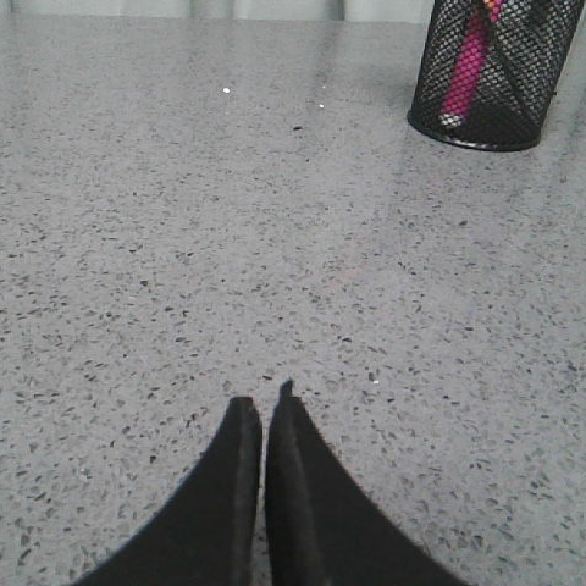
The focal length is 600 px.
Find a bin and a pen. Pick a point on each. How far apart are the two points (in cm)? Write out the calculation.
Bin: at (492, 73), depth ≈ 32.3 cm
Pen: at (468, 67), depth ≈ 32.9 cm
Difference in the image plane ≈ 1.2 cm
Depth difference = 32.9 - 32.3 = 0.6 cm
Total distance = sqrt(difference in the image plane^2 + depth difference^2) = sqrt(1.2^2 + 0.6^2) = 1.3 cm
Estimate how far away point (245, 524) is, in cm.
7.2
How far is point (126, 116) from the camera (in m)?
0.352
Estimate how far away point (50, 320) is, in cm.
20.1
